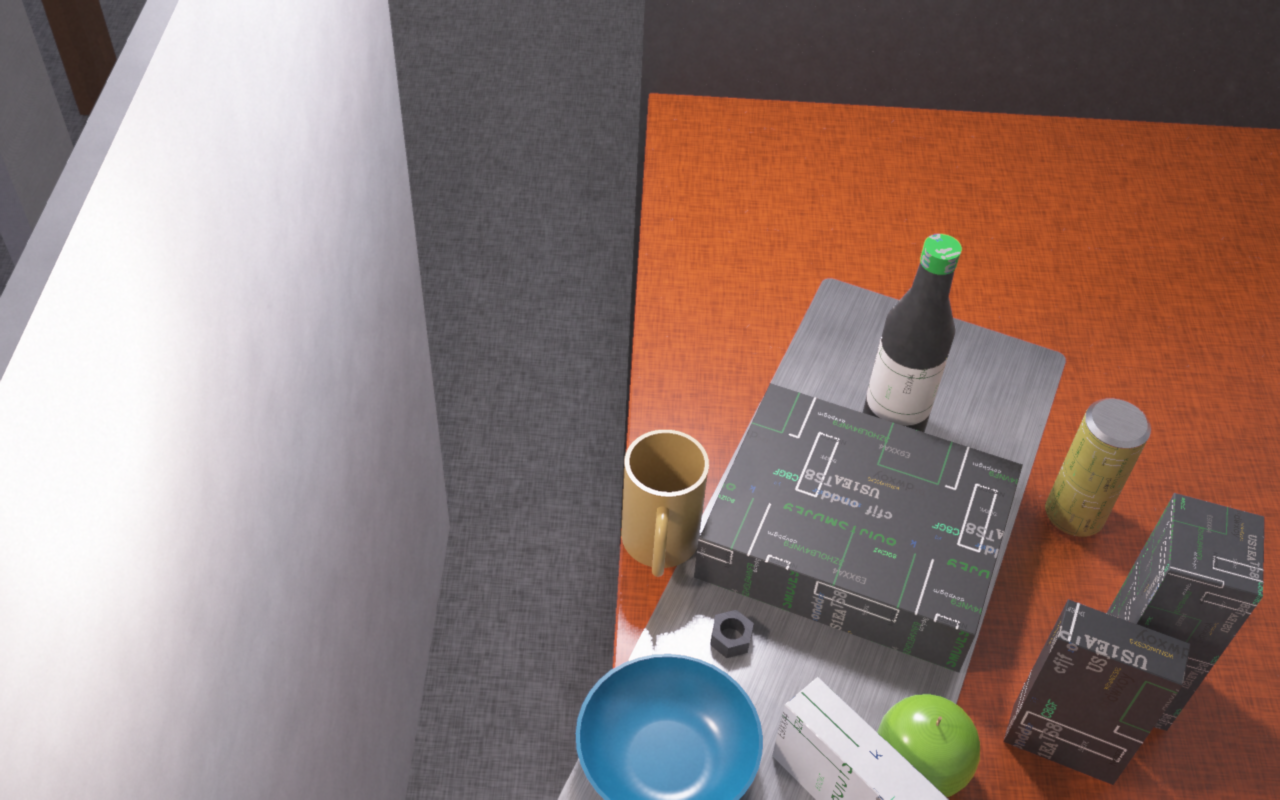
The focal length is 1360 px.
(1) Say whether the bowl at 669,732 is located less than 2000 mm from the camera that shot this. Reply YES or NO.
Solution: YES
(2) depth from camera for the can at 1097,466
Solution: I'd estimate 1124 mm.
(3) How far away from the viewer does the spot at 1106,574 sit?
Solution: About 1175 mm.
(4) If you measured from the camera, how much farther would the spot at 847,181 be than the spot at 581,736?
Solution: The spot at 847,181 sits 483 mm further back.
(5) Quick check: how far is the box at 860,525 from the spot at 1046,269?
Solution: About 455 mm, straight-line.
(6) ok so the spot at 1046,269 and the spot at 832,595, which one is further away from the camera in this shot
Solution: Farther: the spot at 1046,269
